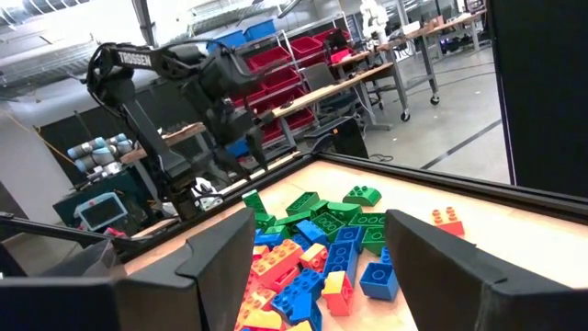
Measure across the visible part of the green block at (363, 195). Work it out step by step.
Physical size ≈ 5.3 cm
Edges: (348, 193), (379, 198)
Size in the image = √((379 − 348)² + (198 − 193)²) = 31 px
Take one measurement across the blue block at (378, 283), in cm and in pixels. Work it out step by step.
Physical size ≈ 3.6 cm
Edges: (376, 298), (382, 264)
Size in the image = √((382 − 376)² + (298 − 264)²) = 35 px
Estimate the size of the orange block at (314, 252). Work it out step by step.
Physical size ≈ 3.3 cm
Edges: (310, 268), (318, 243)
Size in the image = √((318 − 310)² + (268 − 243)²) = 26 px
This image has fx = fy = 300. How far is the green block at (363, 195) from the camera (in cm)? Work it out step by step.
Distance = focal length × physical size / size in the image = 300 × 5.3 / 31 = 51.3 cm
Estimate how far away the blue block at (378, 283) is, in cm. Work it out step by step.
Distance = focal length × physical size / size in the image = 300 × 3.6 / 35 = 30.9 cm
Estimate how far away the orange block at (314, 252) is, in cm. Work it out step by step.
Distance = focal length × physical size / size in the image = 300 × 3.3 / 26 = 38.1 cm
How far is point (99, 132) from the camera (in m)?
4.553
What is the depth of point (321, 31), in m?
5.307
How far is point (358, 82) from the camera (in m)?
3.570
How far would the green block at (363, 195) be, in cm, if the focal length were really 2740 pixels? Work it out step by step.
Distance = focal length × physical size / size in the image = 2740 × 5.3 / 31 = 468.5 cm
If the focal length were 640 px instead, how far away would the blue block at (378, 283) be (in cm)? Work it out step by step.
Distance = focal length × physical size / size in the image = 640 × 3.6 / 35 = 65.8 cm
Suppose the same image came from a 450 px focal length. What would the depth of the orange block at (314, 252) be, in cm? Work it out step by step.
Distance = focal length × physical size / size in the image = 450 × 3.3 / 26 = 57.1 cm
